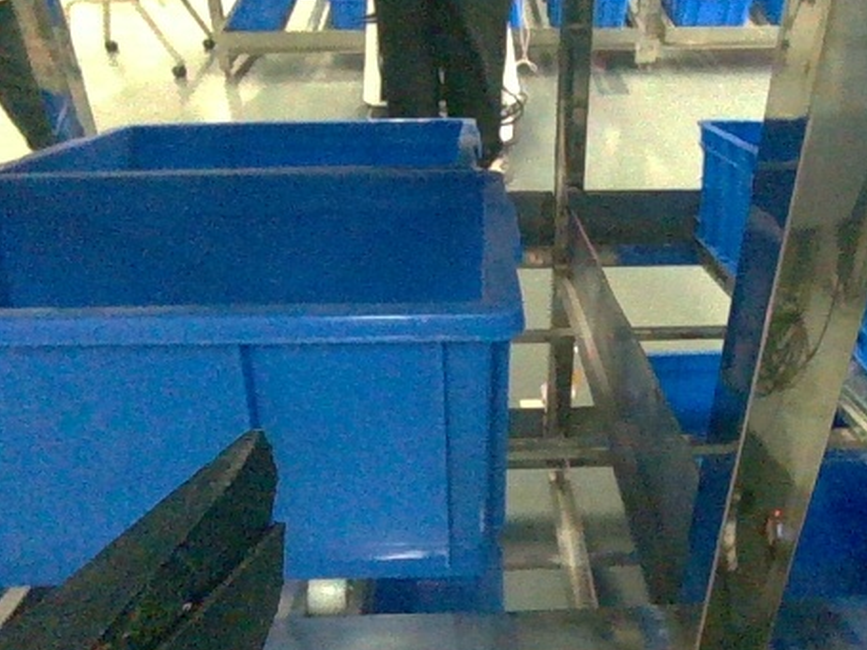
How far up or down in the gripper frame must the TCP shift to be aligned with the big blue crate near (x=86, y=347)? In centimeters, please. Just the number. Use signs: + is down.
15.6
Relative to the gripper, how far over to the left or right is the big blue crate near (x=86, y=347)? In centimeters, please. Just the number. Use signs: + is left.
22.4
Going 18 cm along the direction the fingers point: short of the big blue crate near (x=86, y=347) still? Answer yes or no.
Yes
